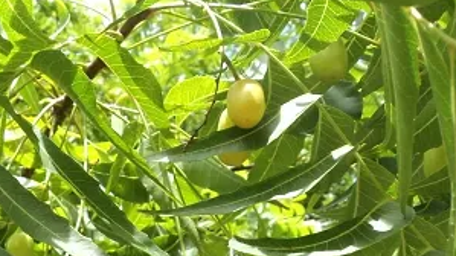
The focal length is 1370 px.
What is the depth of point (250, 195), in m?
0.365
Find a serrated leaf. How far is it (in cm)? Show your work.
Pixel: (269, 188)
Endpoints: (157, 214), (353, 150)
Apparent size = √((353 − 157)² + (214 − 150)²) = 206 px
Real size ≈ 5.5 cm
Depth = focal length × real size ÷ apparent size = 1370 × 5.5 ÷ 206 = 36.6 cm
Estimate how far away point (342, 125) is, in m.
0.406
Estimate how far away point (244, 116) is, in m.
0.389
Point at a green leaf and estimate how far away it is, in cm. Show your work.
Pixel: (401, 86)
Endpoints: (395, 6), (406, 201)
Apparent size = √((406 − 395)² + (201 − 6)²) = 195 px
Real size ≈ 4.4 cm
Depth = focal length × real size ÷ apparent size = 1370 × 4.4 ÷ 195 = 30.9 cm
